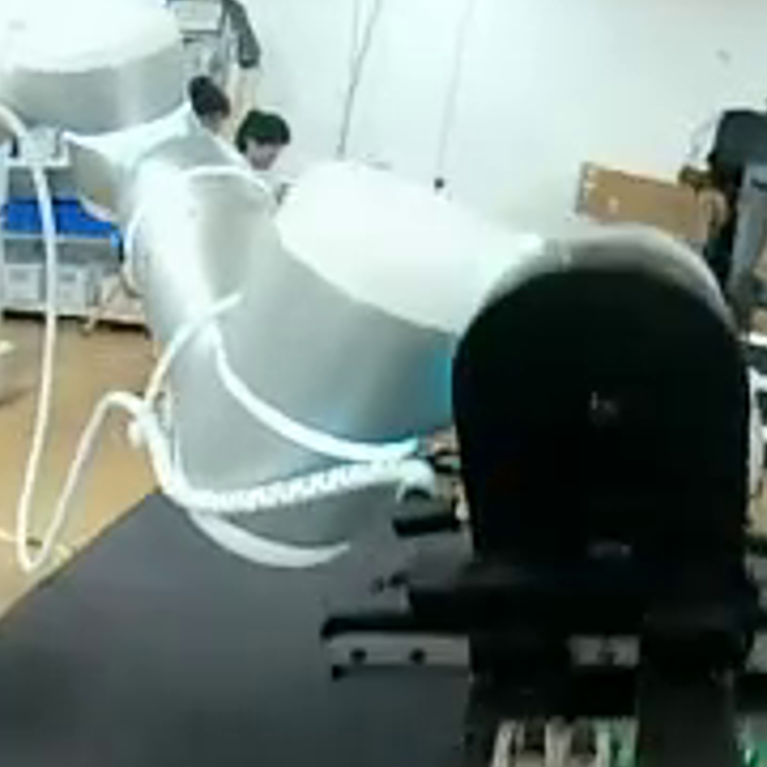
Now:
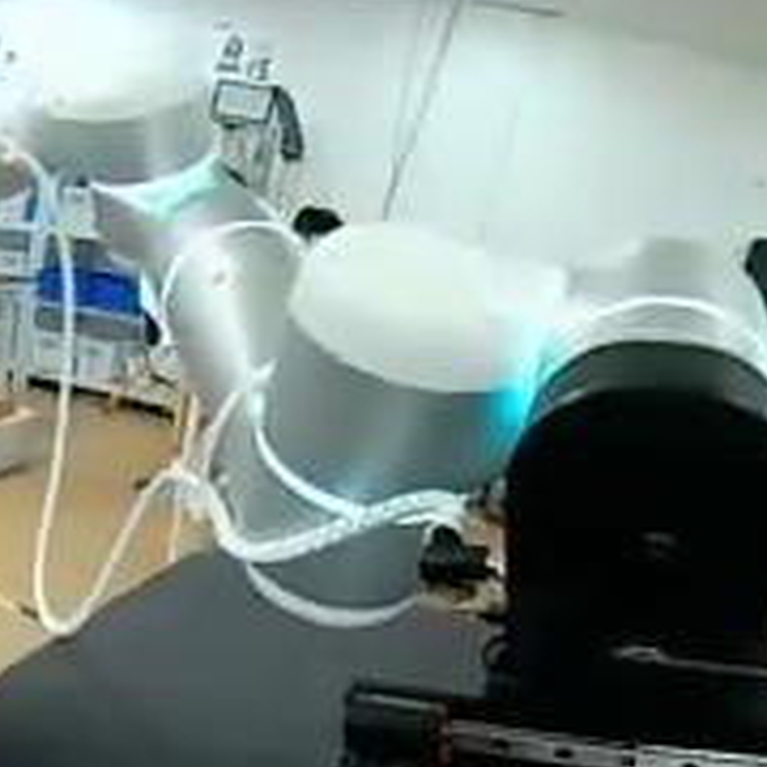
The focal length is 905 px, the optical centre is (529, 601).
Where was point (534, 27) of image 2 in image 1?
out of view
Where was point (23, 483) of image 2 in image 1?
[8, 416]
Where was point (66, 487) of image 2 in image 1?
[53, 419]
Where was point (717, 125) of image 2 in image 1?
[678, 0]
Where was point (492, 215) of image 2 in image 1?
[455, 103]
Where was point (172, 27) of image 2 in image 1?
out of view
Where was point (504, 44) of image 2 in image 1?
out of view
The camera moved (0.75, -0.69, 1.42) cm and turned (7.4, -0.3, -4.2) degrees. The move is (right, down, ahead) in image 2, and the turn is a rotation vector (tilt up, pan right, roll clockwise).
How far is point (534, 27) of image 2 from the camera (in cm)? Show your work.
Same point in image 1: out of view, so can't triangulate
Depth: about 392.7 cm
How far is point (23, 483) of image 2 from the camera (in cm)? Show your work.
Same point in image 1: (8, 416)
Lens distortion: too large to triangulate
Depth: about 308.3 cm
